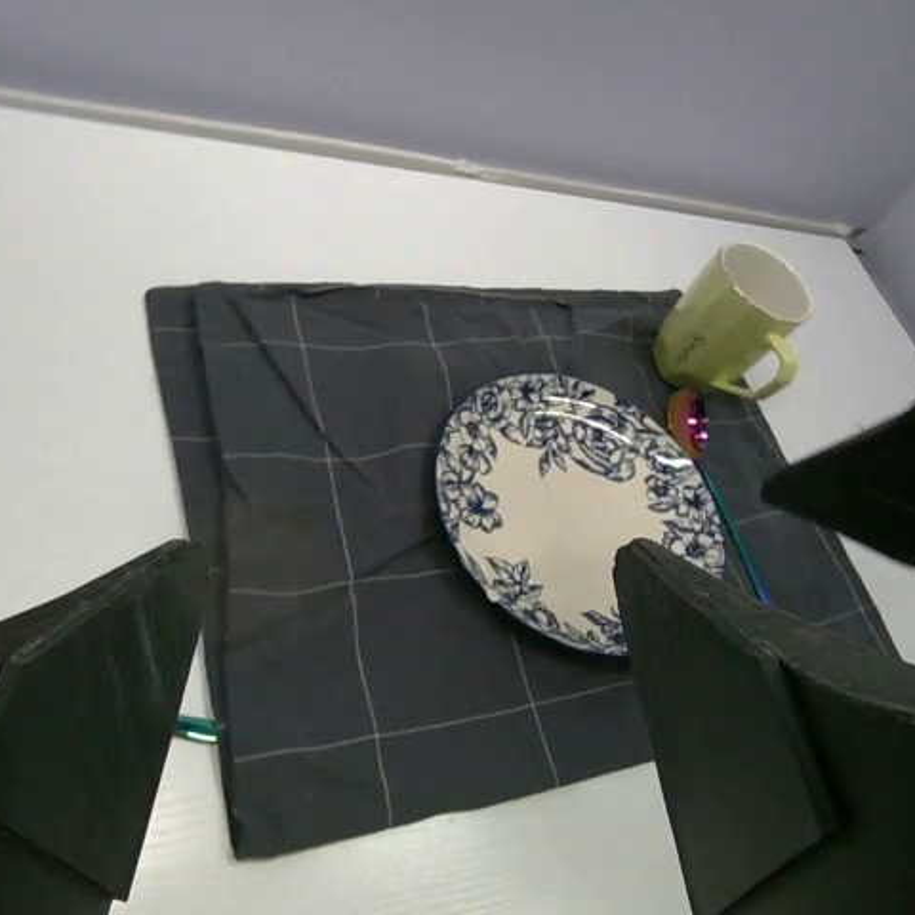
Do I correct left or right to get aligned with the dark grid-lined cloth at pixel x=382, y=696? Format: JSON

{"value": "left"}

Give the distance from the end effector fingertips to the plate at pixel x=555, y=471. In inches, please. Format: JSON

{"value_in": 15.1}

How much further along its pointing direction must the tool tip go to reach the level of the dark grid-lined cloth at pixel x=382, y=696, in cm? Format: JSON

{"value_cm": 7.6}

